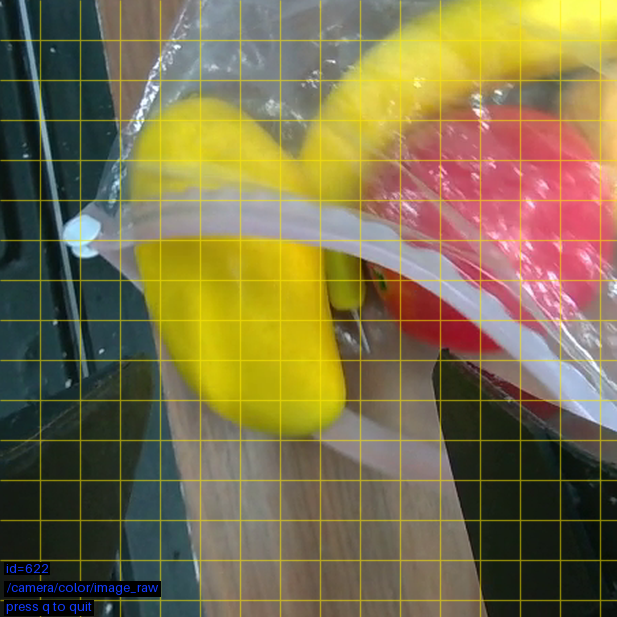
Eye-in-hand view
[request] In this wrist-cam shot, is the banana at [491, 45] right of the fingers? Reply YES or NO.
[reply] YES
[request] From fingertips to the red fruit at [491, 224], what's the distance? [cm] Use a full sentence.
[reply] The distance separating the red fruit at [491, 224] from the fingertips is 7.8 cm.
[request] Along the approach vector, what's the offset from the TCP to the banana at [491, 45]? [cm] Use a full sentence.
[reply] Measured along the approach axis, the fingertips are short of the banana at [491, 45] by 9.8 cm.
